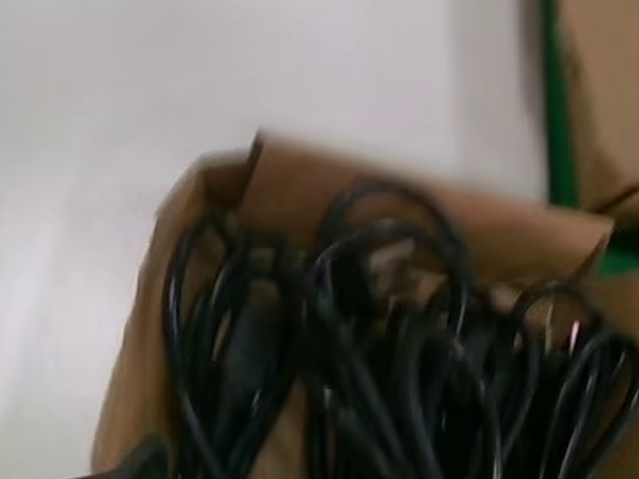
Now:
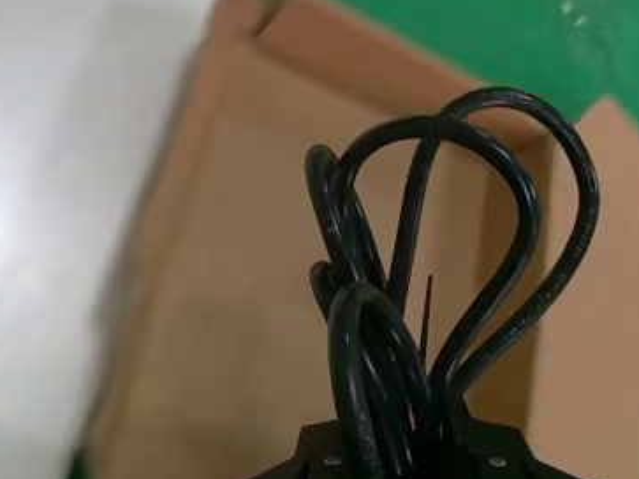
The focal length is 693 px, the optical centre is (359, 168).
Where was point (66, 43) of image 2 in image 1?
out of view
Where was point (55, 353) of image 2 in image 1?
[510, 132]
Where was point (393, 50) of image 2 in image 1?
out of view
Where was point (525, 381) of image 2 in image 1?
out of view
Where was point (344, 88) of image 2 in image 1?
out of view
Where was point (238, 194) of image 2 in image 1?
[583, 16]
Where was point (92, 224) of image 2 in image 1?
[499, 48]
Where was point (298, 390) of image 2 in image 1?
out of view
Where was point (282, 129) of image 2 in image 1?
out of view
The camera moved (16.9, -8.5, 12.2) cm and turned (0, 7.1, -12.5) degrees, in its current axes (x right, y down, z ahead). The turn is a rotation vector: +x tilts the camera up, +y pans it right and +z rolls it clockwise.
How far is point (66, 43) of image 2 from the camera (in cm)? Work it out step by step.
Same point in image 1: out of view, so can't triangulate
Depth by eye ≈ 33.5 cm
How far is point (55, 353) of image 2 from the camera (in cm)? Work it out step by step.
Same point in image 1: (510, 132)
Lens distortion: small
With the camera's turn undone = (510, 132) rotated by (0, -7.1, 12.5) degrees = (427, 156)
Shift in x = 427 - 55 = 372 px
Pixels from centre = 427 - 359 = 68 px
Depth = (focal length × move right - pixels from centre × move ahead) / shift = (693 × 16.9 - 68 × 12.2) / 372 = (11711.7 - 829.6) / 372 = 10882.1 / 372 = 29.3 cm
